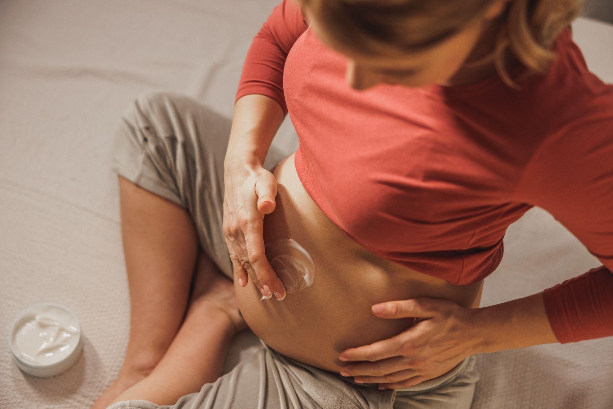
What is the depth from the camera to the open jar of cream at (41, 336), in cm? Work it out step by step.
Edges: (8, 342), (82, 342)
Actual size parallel to the image plane: about 13.2 cm
Apparent size = 82 - 8 = 74 px
Focal length: about 480 px
Depth = focal length * actual size / apparent size = 480 * 13.2 / 74 = 85.6 cm
